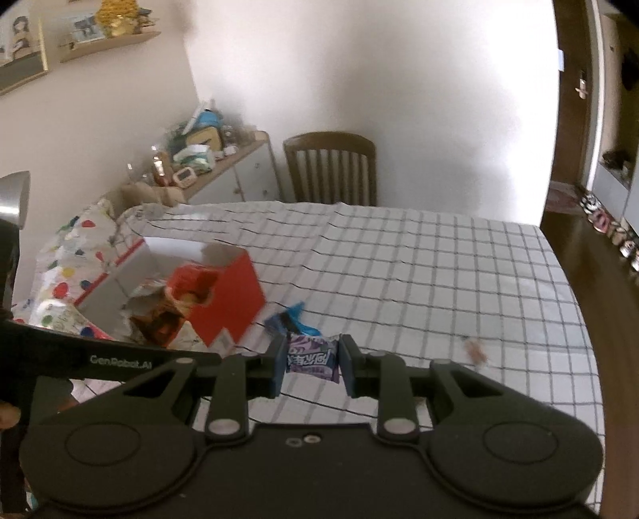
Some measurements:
**Question:** Looking at this photo, what's the depth of the point at (x=62, y=248) in inches?
**Answer:** 23.8 inches

**Question:** How far is the point at (x=96, y=130) from the point at (x=333, y=355) in inches?
**Answer:** 46.2 inches

**Question:** How much is the distance from the point at (x=62, y=248) to the point at (x=306, y=62) in inches?
**Answer:** 43.7 inches

**Question:** Seen from the camera, which is farther off, the point at (x=333, y=355) or the point at (x=180, y=78)?
**Answer:** the point at (x=180, y=78)

**Question:** Kindly provide the distance between the point at (x=180, y=78) and the point at (x=269, y=164). Measure in inches.
**Answer:** 25.3 inches

**Question:** Depth to the point at (x=354, y=90), please. Measure in inches.
**Answer:** 40.4 inches

**Question:** depth check: the point at (x=306, y=62) vs the point at (x=269, y=164), which is farther
**Answer:** the point at (x=269, y=164)

